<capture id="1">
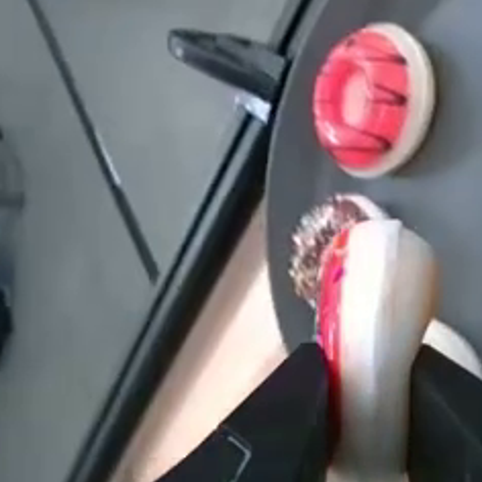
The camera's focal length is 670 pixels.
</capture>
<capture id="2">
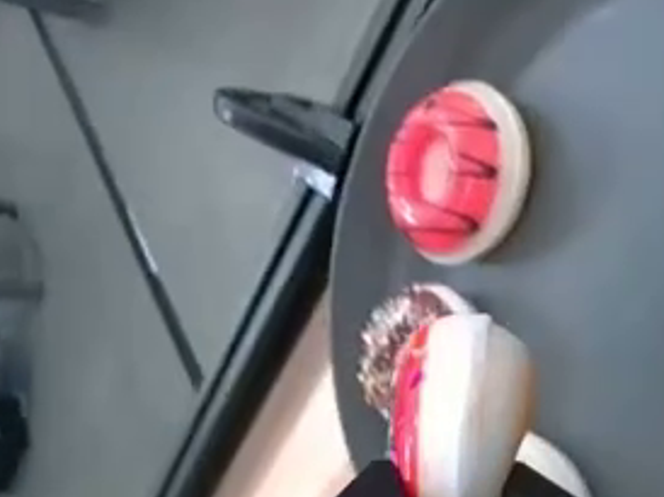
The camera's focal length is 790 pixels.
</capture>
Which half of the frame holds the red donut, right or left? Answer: Right
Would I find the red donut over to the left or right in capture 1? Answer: Right
